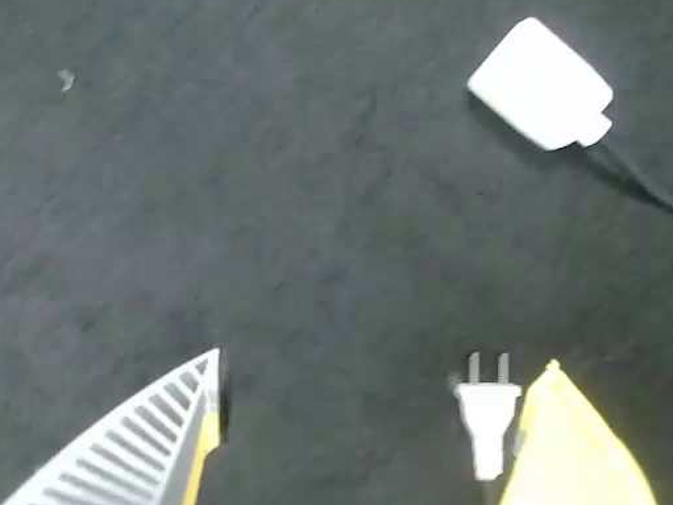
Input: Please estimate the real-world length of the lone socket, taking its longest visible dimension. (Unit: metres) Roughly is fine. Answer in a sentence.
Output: The real-world length of the lone socket comes to approximately 0.06 m.
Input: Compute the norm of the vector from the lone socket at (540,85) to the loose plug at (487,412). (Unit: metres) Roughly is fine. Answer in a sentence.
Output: The distance from the lone socket to the loose plug is 0.14 m.
